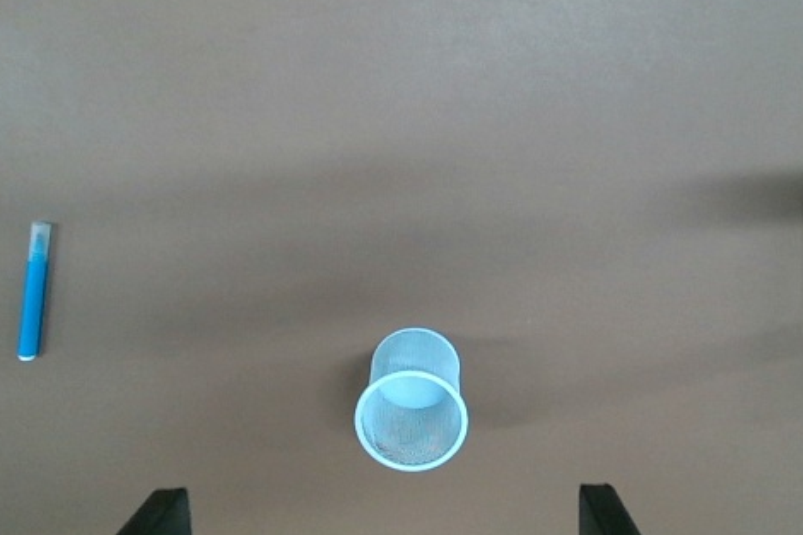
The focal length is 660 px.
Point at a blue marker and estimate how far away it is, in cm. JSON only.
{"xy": [40, 229], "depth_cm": 58.3}
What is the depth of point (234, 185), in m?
0.575
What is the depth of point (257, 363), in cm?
61.8
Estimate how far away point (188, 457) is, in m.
0.644
